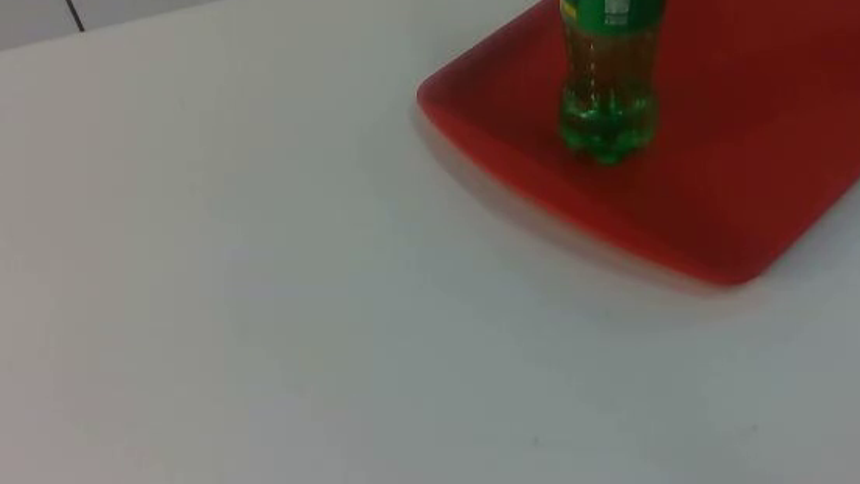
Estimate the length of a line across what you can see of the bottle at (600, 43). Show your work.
True span: about 4.9 cm
Endpoints: (566, 43), (657, 43)
Span in the image = 657 - 566 = 91 px
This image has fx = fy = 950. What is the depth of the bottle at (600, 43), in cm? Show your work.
Distance from the camera = focal length * true span / span in the image = 950 * 4.9 / 91 = 51.2 cm
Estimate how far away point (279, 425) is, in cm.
47.4
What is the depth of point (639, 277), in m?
0.523
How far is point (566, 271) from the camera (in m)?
0.529
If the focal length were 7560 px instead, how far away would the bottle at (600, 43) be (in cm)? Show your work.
Distance from the camera = focal length * true span / span in the image = 7560 * 4.9 / 91 = 407.1 cm
